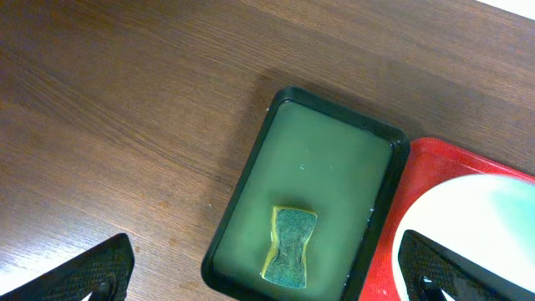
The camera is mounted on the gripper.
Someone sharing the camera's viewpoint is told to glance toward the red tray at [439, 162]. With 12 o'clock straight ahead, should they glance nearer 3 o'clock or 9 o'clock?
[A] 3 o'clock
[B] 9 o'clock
A
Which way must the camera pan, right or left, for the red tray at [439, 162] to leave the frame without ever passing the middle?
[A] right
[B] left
B
